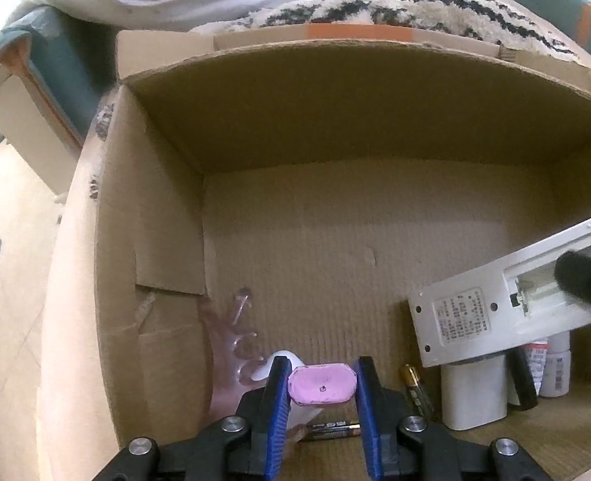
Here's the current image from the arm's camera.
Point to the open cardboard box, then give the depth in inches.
[165, 253], 5 inches
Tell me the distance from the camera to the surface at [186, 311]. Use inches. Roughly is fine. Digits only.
6
